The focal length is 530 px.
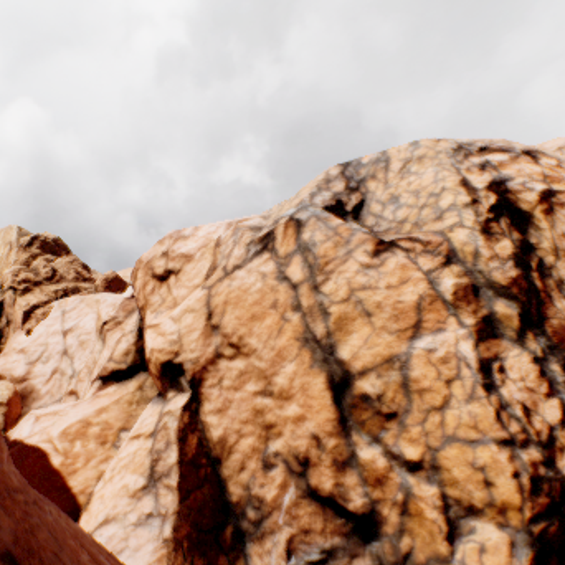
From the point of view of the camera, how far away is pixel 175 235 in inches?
983

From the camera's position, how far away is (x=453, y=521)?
15.5 meters

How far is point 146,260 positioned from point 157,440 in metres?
9.90

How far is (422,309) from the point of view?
1780 centimetres

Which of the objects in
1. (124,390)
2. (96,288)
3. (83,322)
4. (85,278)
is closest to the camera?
(124,390)

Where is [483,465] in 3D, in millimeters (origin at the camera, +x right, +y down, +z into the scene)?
(5444, 5136, 15680)

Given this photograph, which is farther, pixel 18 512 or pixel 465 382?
pixel 465 382

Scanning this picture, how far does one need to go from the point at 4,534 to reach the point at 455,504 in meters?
15.4

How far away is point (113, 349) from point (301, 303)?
452 inches

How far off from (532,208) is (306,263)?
7837 millimetres

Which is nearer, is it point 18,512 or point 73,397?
point 18,512

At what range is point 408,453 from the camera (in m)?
16.6

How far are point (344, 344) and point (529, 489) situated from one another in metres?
6.43

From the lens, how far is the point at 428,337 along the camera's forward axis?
57.3 ft

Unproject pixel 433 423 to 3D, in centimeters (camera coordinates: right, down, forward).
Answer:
(434, 423, 1647)

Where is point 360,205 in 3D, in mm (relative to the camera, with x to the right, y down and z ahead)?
(2936, -2971, 21989)

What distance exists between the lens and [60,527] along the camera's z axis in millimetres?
3118

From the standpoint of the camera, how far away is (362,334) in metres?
18.1

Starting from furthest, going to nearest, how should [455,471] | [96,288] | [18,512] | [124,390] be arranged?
[96,288] → [124,390] → [455,471] → [18,512]

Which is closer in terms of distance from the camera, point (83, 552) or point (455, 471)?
point (83, 552)

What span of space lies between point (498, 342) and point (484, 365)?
1068 mm

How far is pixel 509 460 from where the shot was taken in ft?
50.4

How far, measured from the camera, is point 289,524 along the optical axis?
17.6 m
